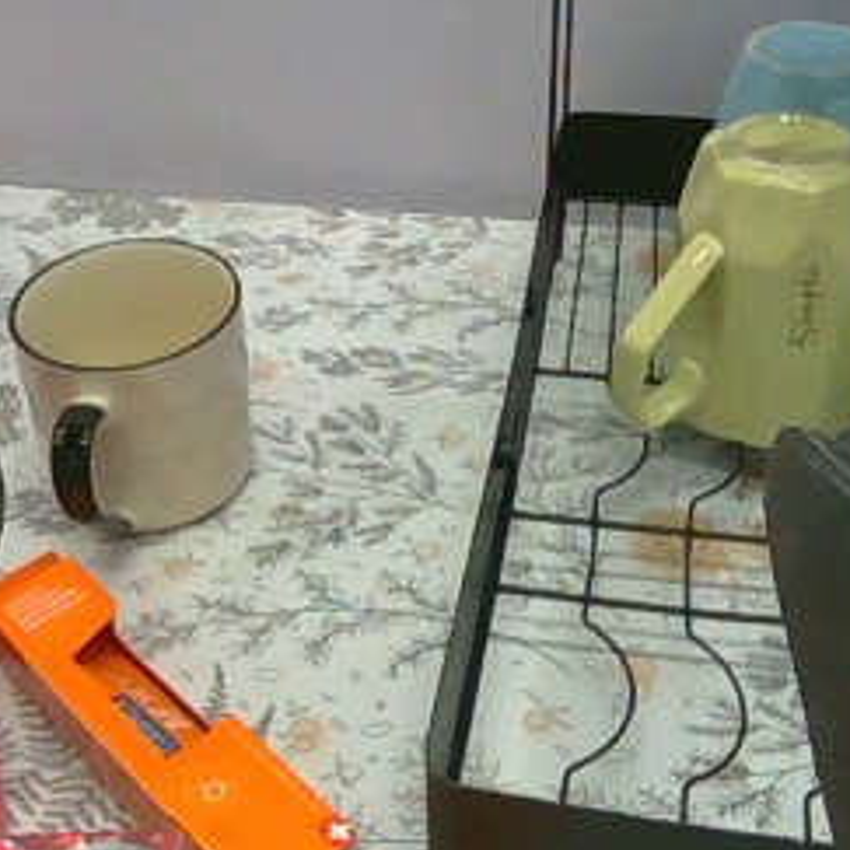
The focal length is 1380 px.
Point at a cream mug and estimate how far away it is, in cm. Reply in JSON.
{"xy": [127, 327], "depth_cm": 55.3}
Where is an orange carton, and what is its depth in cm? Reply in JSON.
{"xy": [274, 848], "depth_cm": 38.6}
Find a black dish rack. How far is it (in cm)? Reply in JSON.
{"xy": [585, 585], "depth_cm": 50.2}
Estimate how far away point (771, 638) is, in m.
0.479
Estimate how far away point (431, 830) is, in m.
0.377
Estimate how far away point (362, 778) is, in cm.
44.6
